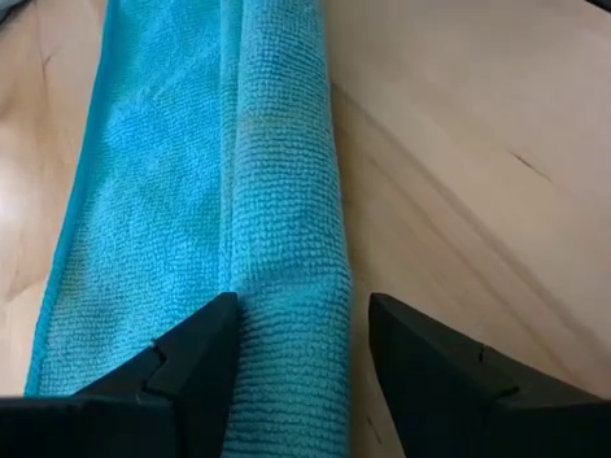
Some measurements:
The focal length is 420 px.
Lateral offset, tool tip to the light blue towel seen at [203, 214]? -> That's 1.2 inches to the left.
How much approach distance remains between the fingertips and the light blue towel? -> The light blue towel is 1.5 inches ahead.
